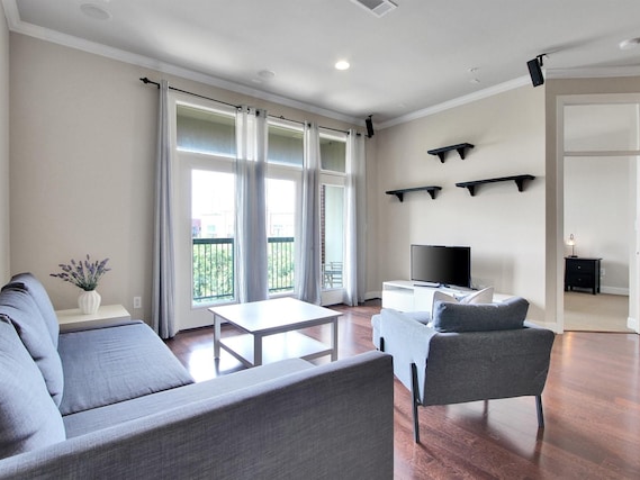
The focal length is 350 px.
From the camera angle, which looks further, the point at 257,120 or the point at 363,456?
the point at 257,120

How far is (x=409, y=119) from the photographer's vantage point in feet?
17.5

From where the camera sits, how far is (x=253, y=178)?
4.28m

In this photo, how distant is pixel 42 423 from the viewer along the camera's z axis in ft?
3.13

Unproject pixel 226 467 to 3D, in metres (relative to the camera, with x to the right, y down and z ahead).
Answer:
(-0.24, 0.59, 0.92)

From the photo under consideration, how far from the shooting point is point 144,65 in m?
3.61

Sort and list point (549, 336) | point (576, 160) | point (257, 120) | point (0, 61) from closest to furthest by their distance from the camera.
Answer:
point (549, 336)
point (0, 61)
point (257, 120)
point (576, 160)

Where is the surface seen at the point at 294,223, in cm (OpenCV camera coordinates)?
(-36, -23, 486)

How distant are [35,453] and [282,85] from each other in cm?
420

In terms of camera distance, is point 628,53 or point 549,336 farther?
point 628,53

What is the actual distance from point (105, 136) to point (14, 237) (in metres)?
1.19

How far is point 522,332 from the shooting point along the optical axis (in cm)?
189

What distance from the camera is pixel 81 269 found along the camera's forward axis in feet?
10.6

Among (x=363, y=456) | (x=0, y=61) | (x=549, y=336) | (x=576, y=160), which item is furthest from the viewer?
(x=576, y=160)

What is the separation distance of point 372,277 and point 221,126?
10.7ft

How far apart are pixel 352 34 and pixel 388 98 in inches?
66.2

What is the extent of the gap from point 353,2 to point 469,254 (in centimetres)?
302

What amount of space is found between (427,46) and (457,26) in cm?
37

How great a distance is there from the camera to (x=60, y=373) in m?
1.53

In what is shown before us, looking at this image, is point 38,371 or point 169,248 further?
point 169,248

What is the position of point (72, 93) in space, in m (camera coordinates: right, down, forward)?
(-2.28, -1.35, 3.25)

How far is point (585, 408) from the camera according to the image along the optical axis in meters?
2.26

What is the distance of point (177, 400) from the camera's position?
153cm
